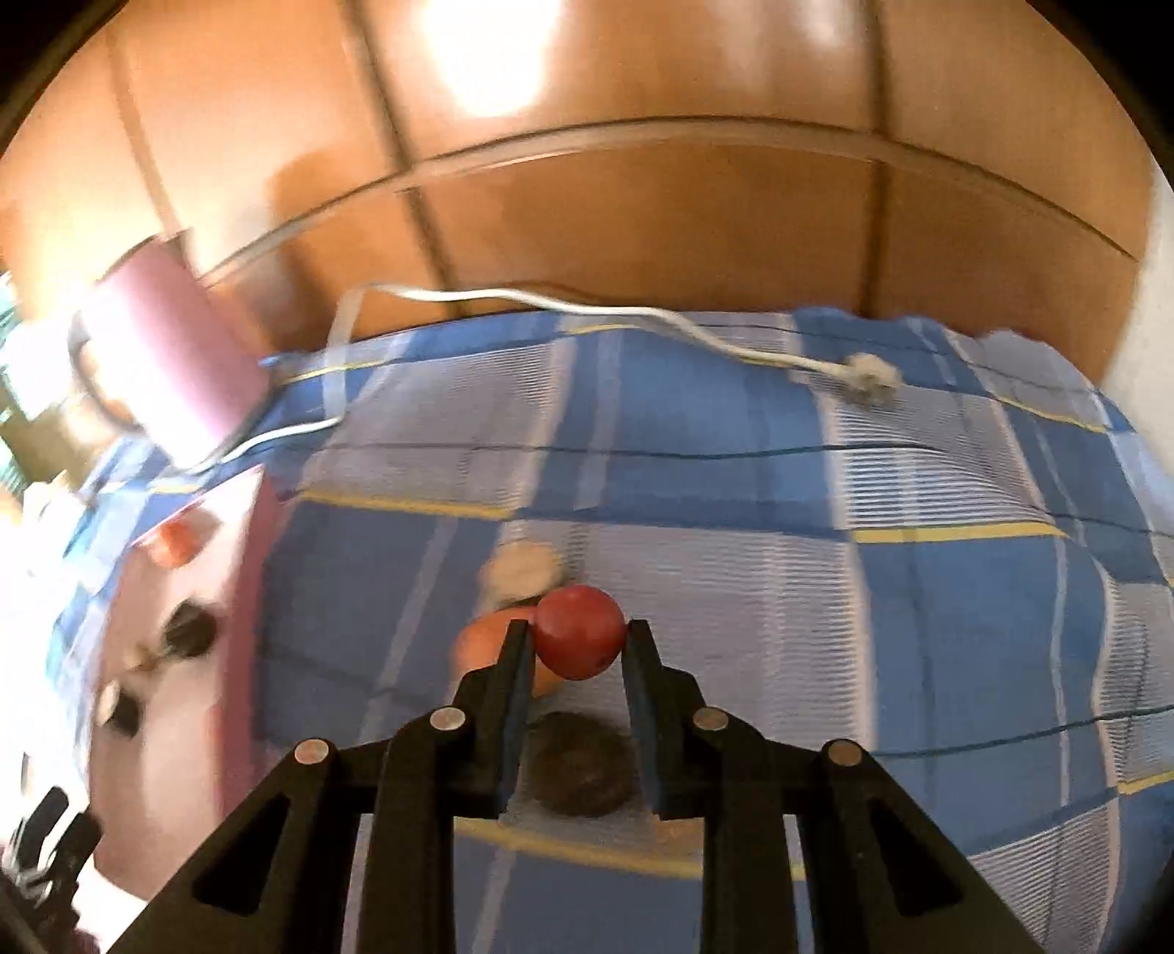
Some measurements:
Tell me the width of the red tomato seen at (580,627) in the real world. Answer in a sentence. The width across the red tomato seen at (580,627) works out to 2.2 centimetres.
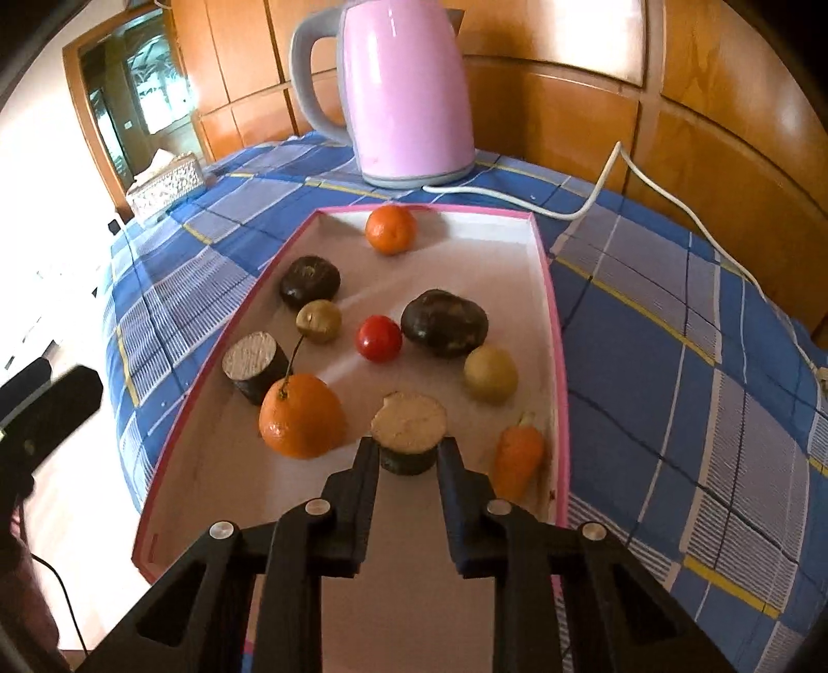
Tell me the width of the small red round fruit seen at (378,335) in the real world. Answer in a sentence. The width across the small red round fruit seen at (378,335) works out to 2.5 centimetres.
